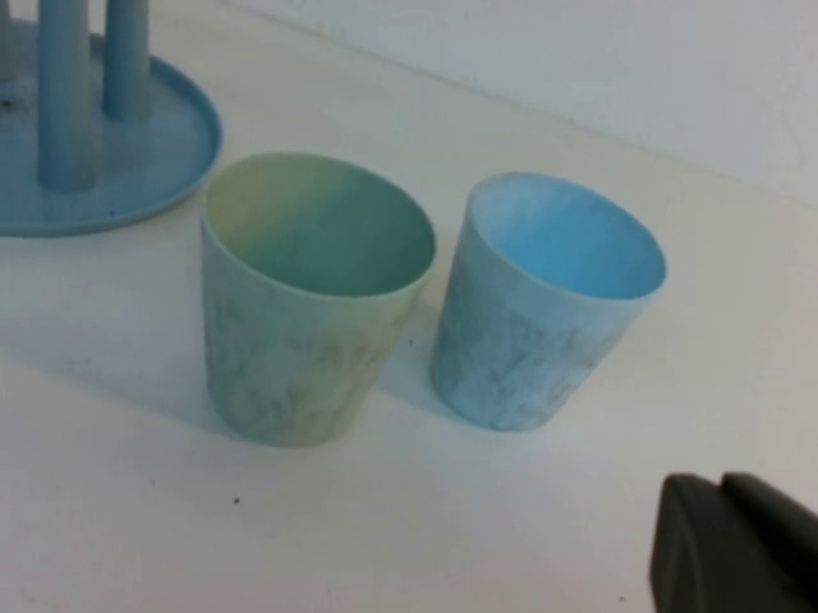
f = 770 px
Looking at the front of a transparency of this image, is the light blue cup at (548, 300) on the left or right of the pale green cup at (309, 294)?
Right

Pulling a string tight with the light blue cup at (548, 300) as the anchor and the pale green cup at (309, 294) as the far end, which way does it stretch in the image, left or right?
Left

